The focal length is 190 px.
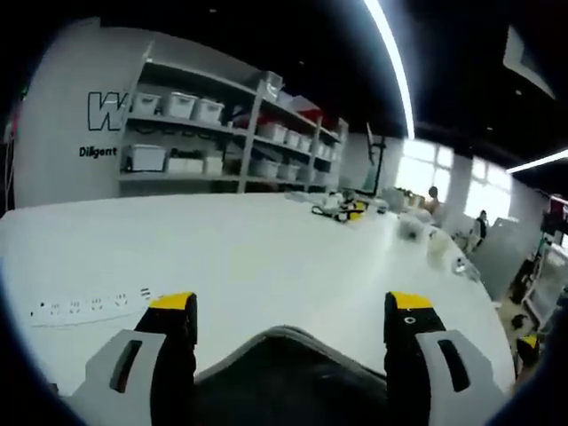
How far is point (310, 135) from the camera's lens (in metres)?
3.871

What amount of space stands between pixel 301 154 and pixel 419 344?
395.6 cm

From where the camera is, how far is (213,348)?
15.2 cm

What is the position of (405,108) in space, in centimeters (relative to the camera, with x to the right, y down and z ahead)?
(221.4, -193.6, 262.6)

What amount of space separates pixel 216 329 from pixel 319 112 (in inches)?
190.80

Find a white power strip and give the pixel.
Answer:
[89,306]

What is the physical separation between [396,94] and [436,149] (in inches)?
93.69

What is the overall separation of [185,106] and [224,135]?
109.0 centimetres

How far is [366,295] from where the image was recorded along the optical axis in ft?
0.980

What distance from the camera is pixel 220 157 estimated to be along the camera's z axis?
2.278 m

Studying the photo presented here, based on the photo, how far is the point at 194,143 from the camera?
2.218 metres

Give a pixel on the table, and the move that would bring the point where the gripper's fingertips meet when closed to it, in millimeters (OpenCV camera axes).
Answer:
[266,257], offset (-40, 45, 261)

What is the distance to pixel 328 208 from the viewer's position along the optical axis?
83.1 centimetres

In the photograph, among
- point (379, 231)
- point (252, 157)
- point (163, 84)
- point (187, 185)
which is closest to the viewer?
point (379, 231)

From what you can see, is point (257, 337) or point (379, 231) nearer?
point (257, 337)

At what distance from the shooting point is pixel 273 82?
2215 mm

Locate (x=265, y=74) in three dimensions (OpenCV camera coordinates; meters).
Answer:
(-0.295, -1.904, 2.106)

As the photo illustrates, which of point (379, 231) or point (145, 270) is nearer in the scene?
point (145, 270)

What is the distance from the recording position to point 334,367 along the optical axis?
0.122m
